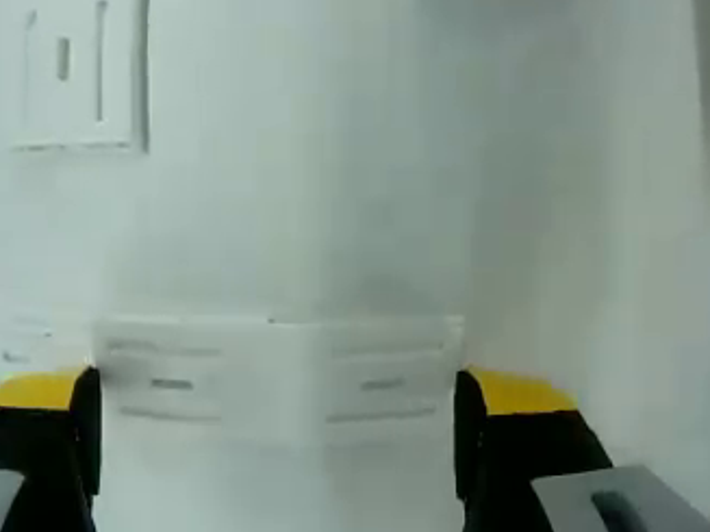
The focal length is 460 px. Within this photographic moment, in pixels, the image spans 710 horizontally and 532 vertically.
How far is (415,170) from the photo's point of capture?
0.121 m

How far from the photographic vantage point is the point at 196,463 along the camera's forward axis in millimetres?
137

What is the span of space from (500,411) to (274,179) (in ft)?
0.257

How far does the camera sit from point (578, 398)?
6.09 inches

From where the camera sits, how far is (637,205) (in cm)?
13.7

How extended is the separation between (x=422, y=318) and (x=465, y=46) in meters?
0.077

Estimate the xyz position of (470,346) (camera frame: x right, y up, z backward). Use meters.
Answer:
(0.036, -0.025, -0.139)

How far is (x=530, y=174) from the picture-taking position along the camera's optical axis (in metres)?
0.127

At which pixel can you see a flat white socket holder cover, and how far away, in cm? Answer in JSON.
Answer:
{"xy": [279, 376], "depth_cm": 13.1}

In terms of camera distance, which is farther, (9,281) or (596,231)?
(596,231)

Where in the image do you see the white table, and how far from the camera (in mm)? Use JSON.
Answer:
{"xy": [430, 111], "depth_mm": 117}

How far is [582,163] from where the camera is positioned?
0.129 metres

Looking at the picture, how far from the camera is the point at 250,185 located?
0.377 ft

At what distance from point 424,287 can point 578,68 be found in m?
0.082

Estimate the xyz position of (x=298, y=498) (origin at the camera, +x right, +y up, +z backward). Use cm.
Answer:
(-1.6, -8.2, -14.7)

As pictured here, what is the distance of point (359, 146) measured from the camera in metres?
0.116

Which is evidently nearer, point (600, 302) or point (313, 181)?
point (313, 181)

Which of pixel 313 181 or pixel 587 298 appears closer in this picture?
pixel 313 181

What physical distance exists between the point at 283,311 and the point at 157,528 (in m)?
0.106
